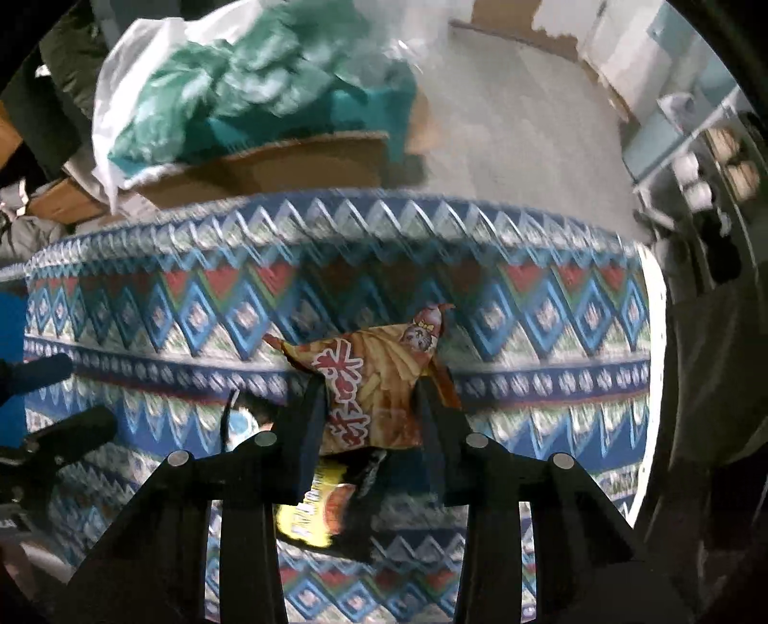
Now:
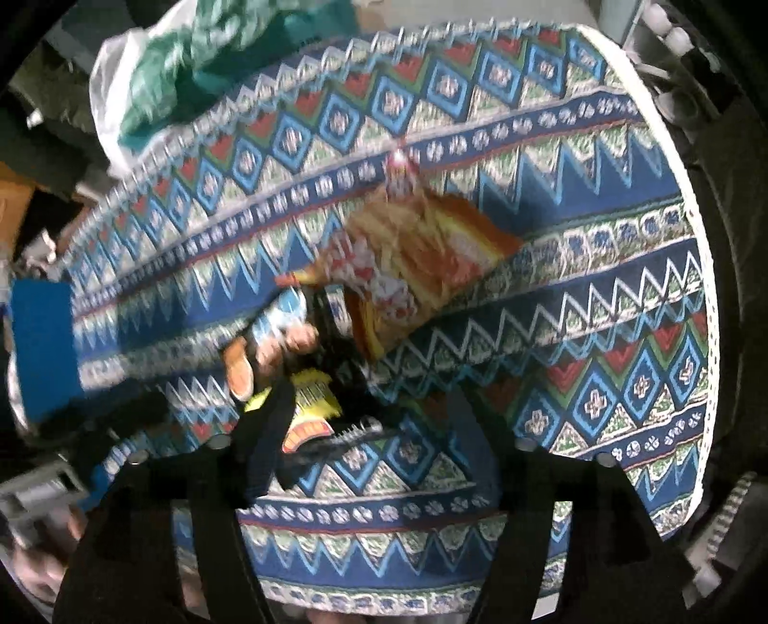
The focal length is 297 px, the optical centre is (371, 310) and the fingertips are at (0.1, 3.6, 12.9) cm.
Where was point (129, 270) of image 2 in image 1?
[91, 347]
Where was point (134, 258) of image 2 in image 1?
[98, 339]
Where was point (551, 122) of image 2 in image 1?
[571, 386]
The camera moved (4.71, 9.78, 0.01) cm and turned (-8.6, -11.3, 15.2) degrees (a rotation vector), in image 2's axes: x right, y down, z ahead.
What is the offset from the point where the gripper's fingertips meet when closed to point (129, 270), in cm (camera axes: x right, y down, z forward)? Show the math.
Same point in image 1: (91, 347)
Lens distortion: too large to triangulate
Estimated depth ≈ 21.2 cm
Right of the camera ≈ -23.1 cm
Down from the camera ≈ -3.9 cm
Offset = (right, down, depth) − fingertips = (-23.1, -3.9, 21.2) − (0.1, 3.6, 12.9) = (-23.2, -7.5, 8.3) cm
Between the fingers? no
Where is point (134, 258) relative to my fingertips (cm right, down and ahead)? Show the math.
Same point in image 1: (98, 339)
Lens distortion: too large to triangulate
Estimated depth ≈ 21.0 cm
Right of the camera ≈ -22.2 cm
Down from the camera ≈ -4.9 cm
Offset = (right, down, depth) − fingertips = (-22.2, -4.9, 21.0) − (0.1, 3.6, 12.9) = (-22.3, -8.5, 8.1) cm
Between the fingers? no
